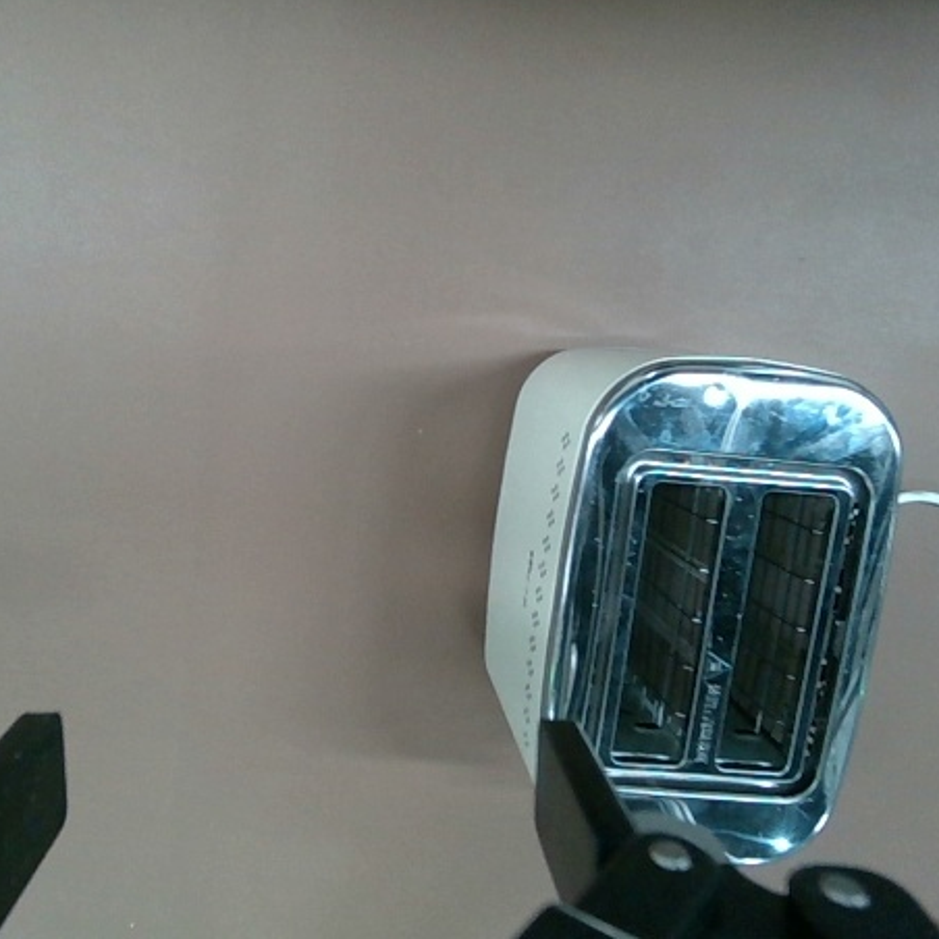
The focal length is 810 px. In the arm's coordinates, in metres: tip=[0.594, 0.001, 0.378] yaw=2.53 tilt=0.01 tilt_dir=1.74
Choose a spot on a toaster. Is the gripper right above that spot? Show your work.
Toaster: at (543, 564)
Where the gripper would land: (334, 461)
Gap right in the image ≈ 0.106 m
Gap up in the image ≈ -0.032 m
Image right, in the arm's axes = (cos(yaw), sin(yaw)) = (cos(2.53), sin(2.53)) = (-0.819, 0.574)
Image up, in the arm's axes = (-sin(yaw), cos(yaw)) = (-0.574, -0.819)
Move = gap right × image right + gap up × image up = 0.106 × (-0.819, 0.574) + (-0.032) × (-0.574, -0.819) = (-0.068, 0.087) m
Goal = tip + move = (0.594, 0.001) + (-0.068, 0.087) = (0.526, 0.088) m
Distance to move = √((-0.068)² + 0.087²) = 0.110 m
Lined up (within 0.02 m)? 0.110 ≥ 0.02, so no
